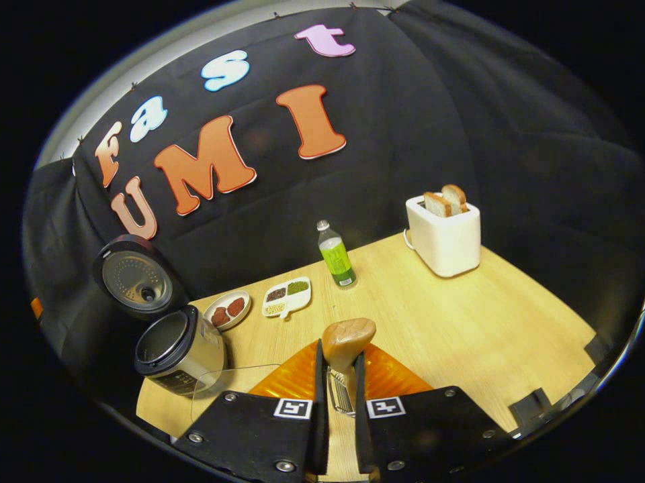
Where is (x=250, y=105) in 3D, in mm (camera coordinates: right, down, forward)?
(-270, -556, 595)

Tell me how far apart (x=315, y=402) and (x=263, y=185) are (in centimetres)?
76.0

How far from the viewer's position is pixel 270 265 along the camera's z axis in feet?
2.831

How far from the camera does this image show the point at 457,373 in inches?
8.54

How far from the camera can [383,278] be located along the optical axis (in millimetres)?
543

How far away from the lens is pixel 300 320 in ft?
1.673

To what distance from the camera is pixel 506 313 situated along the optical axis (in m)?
0.264

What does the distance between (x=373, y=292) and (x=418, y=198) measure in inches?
12.41

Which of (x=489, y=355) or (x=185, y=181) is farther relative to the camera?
(x=185, y=181)

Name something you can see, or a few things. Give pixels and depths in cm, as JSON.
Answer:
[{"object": "green bottle", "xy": [336, 255], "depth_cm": 52.5}, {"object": "worktop", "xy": [482, 316], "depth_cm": 29.3}, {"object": "toaster", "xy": [445, 231], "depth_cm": 37.5}]

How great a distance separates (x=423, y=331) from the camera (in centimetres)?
33.5

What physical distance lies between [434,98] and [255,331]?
1.117 metres

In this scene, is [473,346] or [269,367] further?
[269,367]

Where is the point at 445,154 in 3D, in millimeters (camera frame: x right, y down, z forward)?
(477, -394, 678)

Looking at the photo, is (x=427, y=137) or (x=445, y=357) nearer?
(x=445, y=357)

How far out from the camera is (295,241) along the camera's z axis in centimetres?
82.7

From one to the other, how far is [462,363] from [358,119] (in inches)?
32.59

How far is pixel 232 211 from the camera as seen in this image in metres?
0.761
